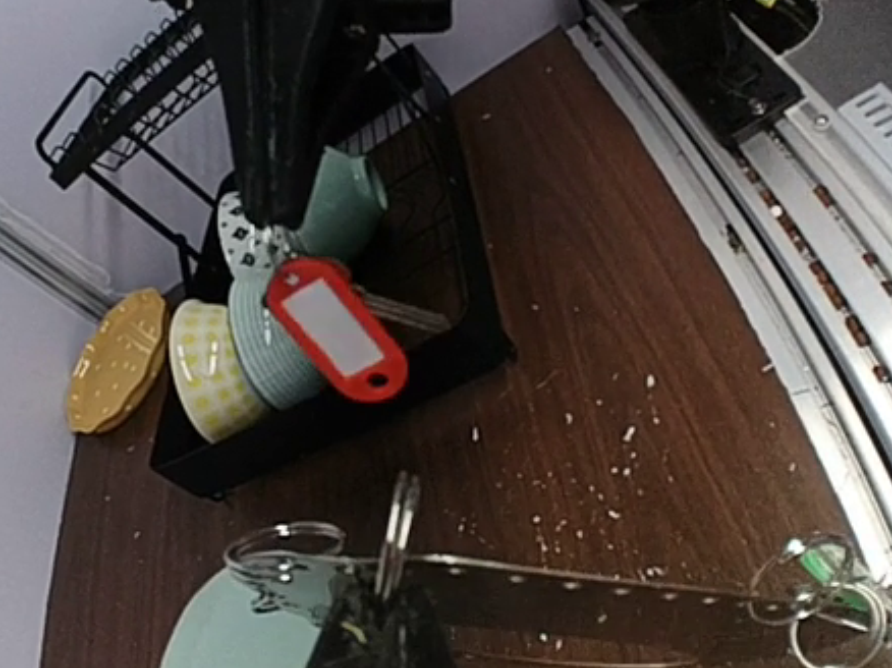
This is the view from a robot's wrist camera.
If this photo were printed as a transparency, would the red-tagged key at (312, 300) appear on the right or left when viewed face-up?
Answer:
Left.
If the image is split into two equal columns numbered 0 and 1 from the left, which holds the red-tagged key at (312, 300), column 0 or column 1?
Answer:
Column 0.
